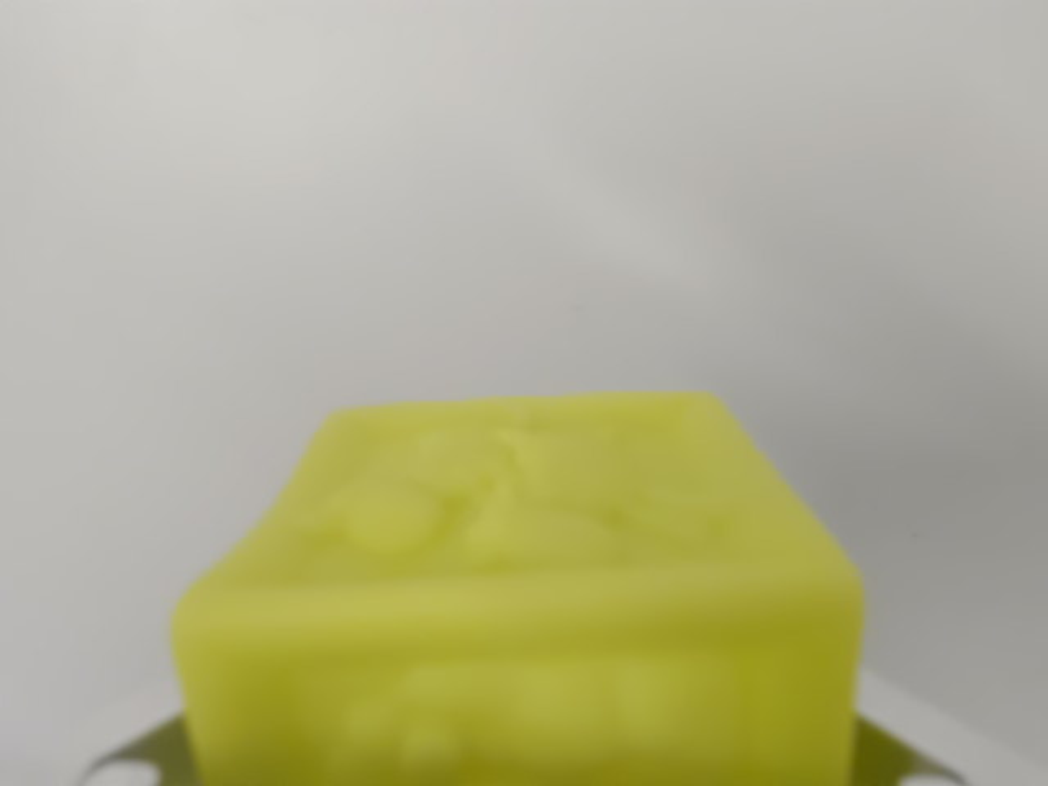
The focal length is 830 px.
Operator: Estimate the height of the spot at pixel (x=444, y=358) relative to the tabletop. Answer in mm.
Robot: 0 millimeters
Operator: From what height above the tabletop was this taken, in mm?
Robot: 271 millimeters
